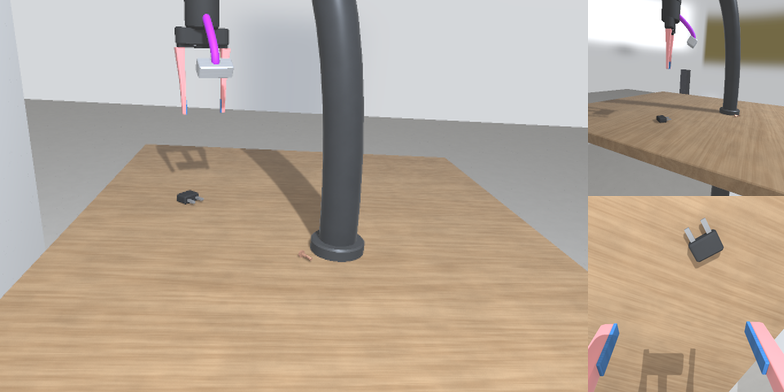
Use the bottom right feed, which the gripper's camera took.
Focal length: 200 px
[request] Relative to my gripper, is the charger at (704, 243) on the left or the right? Tell me briefly.
[reply] Right for the charger at (704, 243).
[request] how far forward along the gripper's axis is the charger at (704, 243) relative to the finger tips
In m, please. Tell me briefly.
[reply] The charger at (704, 243) is 0.162 m ahead.
